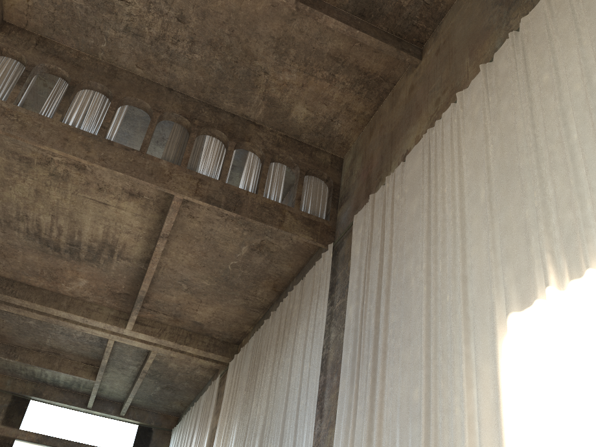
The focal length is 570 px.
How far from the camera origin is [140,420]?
24.7m

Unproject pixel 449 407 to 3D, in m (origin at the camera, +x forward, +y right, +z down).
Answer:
(6.34, 1.75, 2.10)

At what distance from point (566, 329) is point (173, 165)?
29.4 ft

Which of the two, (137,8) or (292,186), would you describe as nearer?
(137,8)

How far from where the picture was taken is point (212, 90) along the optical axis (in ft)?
43.5

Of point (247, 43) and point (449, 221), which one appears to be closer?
point (449, 221)

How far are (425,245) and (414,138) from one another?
300 centimetres

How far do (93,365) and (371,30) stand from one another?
53.9ft

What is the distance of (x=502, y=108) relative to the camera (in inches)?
301

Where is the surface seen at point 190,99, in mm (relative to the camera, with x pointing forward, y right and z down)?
(13413, -2461, -2801)

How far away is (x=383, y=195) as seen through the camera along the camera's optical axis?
34.2ft

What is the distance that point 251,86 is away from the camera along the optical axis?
13050mm

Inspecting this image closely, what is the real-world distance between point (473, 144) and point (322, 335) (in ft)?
16.0

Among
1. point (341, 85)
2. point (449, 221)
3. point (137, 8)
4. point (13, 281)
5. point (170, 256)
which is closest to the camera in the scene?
point (449, 221)

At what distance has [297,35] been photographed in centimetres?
1194

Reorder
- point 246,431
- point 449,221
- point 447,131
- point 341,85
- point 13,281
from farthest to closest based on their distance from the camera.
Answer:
point 13,281, point 246,431, point 341,85, point 447,131, point 449,221

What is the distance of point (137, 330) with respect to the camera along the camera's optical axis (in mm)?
17461

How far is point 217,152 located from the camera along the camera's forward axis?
13.3 metres

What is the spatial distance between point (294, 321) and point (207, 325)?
18.0 feet

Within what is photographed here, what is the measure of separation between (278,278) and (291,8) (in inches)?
264

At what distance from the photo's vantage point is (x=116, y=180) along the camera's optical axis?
499 inches

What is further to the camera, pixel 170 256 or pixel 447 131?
pixel 170 256

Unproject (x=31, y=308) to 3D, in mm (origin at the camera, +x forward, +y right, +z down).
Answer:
(16990, -8037, 2564)
